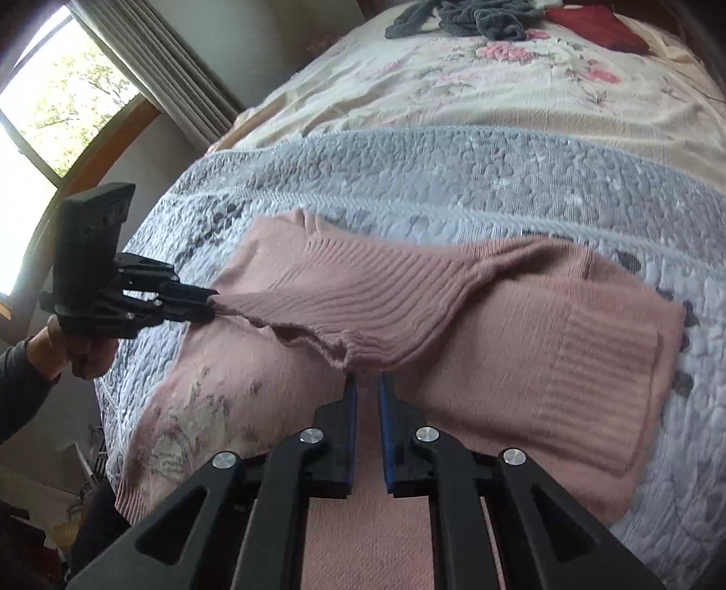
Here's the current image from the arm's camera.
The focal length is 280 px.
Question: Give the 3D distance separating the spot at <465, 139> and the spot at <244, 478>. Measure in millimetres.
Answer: roughly 398mm

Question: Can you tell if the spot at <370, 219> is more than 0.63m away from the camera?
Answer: nope

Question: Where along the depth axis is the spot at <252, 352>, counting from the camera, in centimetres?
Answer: roughly 25.8cm

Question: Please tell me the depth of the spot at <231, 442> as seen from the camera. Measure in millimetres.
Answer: roughly 210mm

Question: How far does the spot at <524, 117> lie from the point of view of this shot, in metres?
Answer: roughly 0.278m

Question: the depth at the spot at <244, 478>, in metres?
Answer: roughly 0.062m

